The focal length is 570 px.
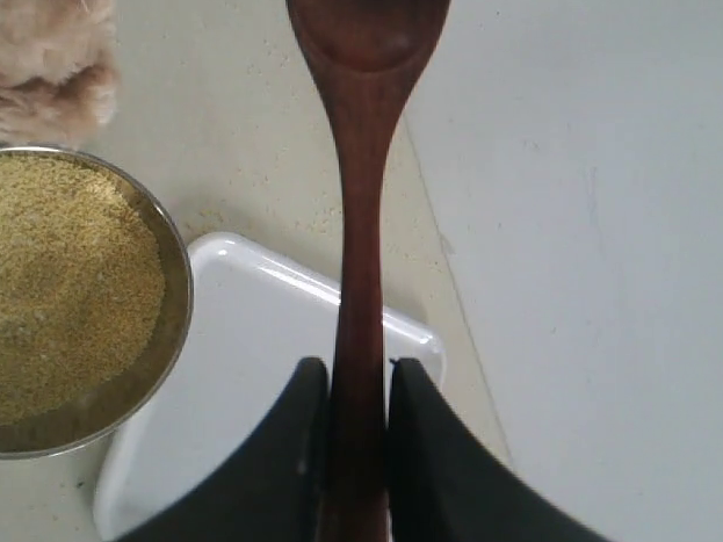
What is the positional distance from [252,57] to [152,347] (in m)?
0.222

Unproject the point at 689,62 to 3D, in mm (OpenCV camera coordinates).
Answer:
(202, -129, 351)

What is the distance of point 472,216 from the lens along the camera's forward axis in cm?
51.4

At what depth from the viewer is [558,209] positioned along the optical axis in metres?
0.454

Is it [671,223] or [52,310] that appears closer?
[52,310]

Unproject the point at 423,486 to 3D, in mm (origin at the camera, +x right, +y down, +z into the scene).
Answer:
(8, 28, 77)

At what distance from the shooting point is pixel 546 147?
440 mm

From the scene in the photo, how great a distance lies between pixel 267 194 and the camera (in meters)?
0.413

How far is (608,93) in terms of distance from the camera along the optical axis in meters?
0.392

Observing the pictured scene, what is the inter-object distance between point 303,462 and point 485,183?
17.26 inches

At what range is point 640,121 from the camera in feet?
1.268

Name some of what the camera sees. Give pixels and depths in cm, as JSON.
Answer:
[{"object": "wooden spoon", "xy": [359, 225], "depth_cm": 11.0}]

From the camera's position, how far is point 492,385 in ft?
1.890

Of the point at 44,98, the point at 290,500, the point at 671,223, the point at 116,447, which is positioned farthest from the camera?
the point at 671,223

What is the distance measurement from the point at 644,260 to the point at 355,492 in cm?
39.1

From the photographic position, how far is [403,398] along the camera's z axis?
9.9 centimetres

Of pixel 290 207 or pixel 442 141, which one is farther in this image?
pixel 442 141

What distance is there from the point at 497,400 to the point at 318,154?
30.9 centimetres
